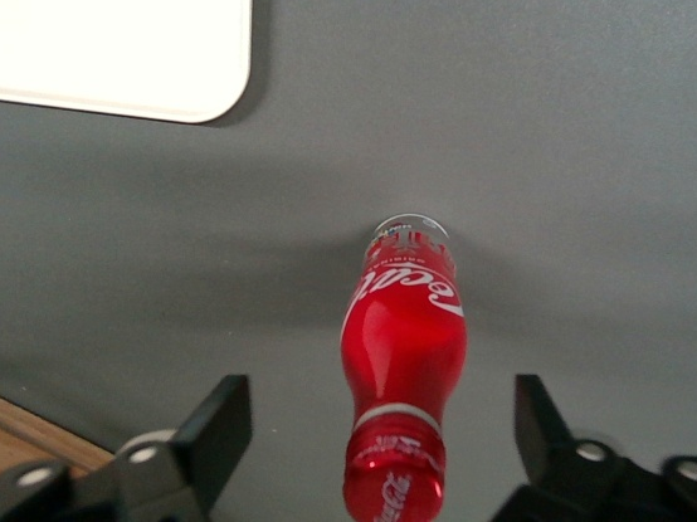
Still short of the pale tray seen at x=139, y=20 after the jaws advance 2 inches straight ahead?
yes

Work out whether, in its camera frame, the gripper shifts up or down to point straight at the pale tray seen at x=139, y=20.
up

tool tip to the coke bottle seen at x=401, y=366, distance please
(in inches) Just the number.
0.4

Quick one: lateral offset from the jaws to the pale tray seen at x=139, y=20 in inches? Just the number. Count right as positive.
-5.3

